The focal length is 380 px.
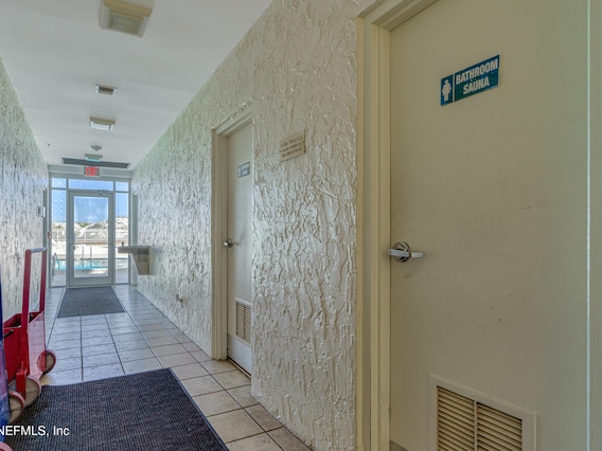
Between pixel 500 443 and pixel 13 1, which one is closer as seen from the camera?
pixel 500 443

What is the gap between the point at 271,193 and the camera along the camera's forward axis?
7.65 ft

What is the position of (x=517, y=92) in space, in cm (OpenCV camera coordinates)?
(64, -39, 113)

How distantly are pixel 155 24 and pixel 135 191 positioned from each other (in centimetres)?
575

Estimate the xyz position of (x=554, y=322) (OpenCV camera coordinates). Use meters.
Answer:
(0.69, 0.26, 1.04)

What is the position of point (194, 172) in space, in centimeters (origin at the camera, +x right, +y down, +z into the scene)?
(-110, -55, 388)

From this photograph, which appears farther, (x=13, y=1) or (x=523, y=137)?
(x=13, y=1)

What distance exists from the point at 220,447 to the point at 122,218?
7.33 metres

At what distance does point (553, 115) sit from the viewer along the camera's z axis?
105 centimetres

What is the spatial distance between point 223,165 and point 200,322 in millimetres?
1520

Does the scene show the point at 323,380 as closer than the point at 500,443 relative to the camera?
No

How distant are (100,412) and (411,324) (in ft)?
6.59

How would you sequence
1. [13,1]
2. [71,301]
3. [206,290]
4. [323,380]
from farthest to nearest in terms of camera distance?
[71,301], [206,290], [13,1], [323,380]

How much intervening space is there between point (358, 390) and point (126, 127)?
466 centimetres

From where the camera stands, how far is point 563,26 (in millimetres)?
1033

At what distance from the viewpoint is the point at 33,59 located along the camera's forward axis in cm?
300

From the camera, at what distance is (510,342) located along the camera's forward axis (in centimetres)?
114

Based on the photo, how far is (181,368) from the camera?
3.08 metres

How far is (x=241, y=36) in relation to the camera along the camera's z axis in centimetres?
268

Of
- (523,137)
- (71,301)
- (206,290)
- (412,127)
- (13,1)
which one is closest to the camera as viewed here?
(523,137)

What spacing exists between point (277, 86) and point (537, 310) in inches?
70.2

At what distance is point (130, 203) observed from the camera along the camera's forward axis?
8162 mm

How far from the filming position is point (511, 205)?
114 cm
